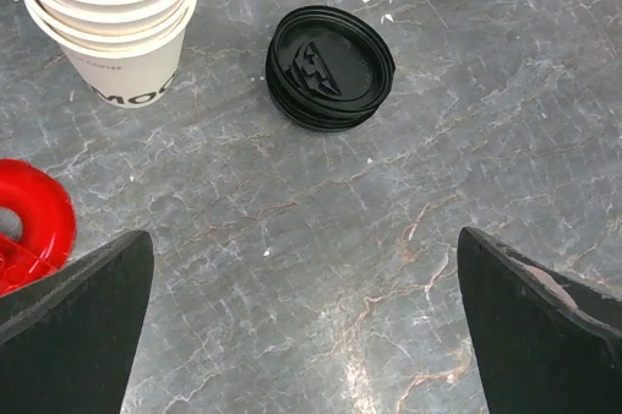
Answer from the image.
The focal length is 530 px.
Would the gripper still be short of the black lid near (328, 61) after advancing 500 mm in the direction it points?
No.
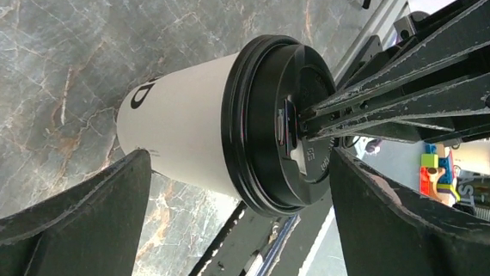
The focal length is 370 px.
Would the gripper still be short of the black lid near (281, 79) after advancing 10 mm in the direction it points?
Yes.
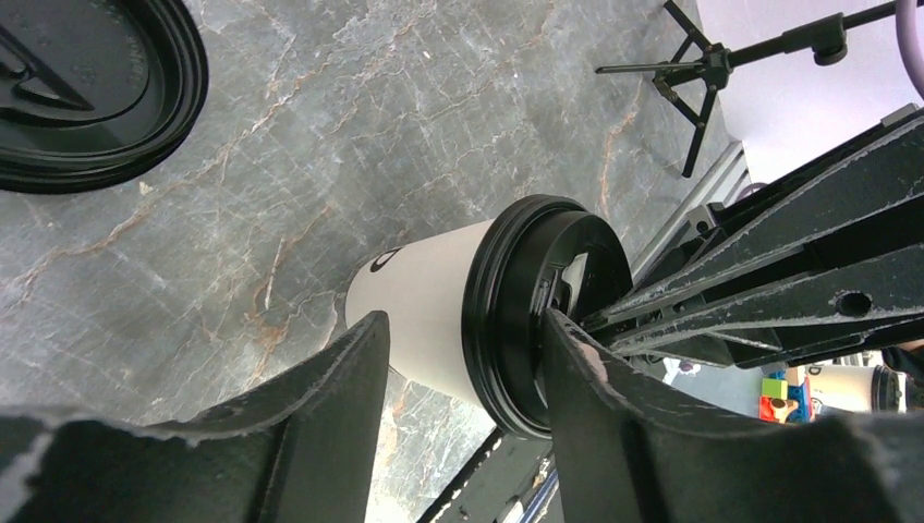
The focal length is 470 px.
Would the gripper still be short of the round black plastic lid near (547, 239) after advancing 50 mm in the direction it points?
No.
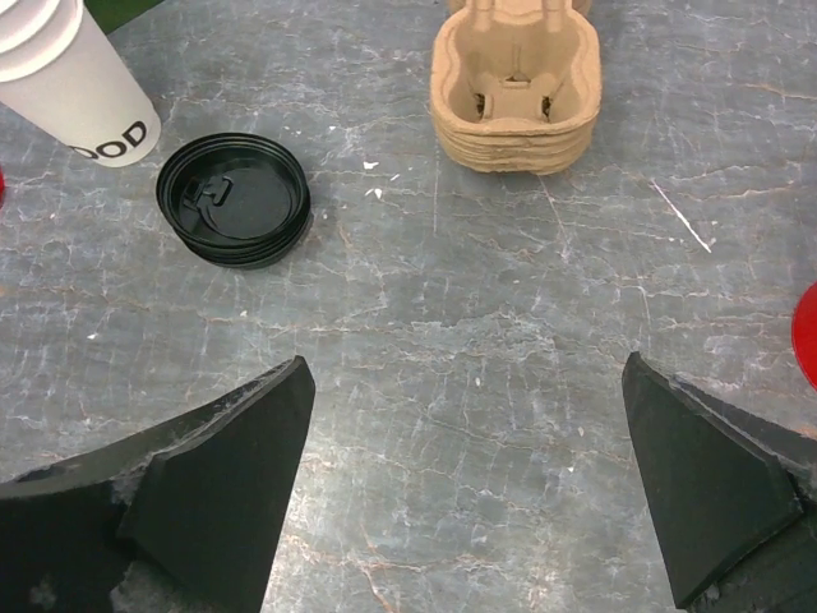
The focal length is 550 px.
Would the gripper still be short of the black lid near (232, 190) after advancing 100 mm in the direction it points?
Yes.
